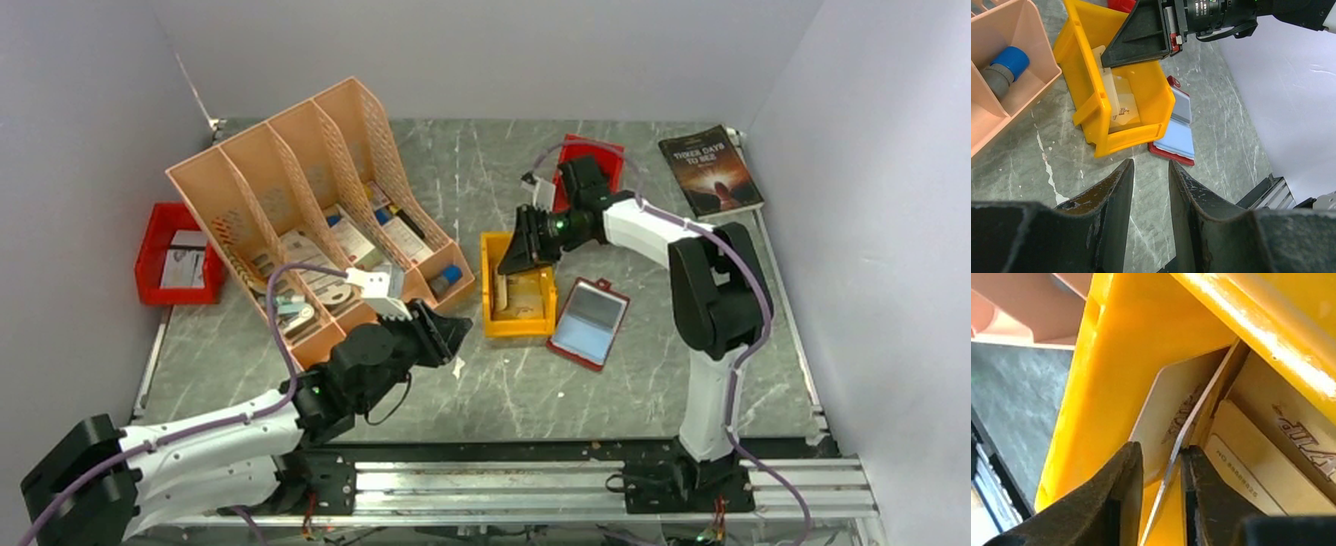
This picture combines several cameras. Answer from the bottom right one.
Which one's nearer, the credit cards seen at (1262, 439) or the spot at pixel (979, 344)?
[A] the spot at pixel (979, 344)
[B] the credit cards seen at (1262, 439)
[B]
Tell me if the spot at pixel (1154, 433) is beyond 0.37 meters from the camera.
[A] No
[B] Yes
[A]
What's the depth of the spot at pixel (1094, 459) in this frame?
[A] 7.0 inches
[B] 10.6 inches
[A]
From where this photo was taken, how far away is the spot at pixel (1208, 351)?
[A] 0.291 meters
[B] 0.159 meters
[B]
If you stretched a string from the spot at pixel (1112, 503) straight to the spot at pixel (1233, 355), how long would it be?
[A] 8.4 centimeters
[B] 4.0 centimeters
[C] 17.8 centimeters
[A]
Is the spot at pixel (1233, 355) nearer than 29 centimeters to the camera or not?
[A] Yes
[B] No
[A]
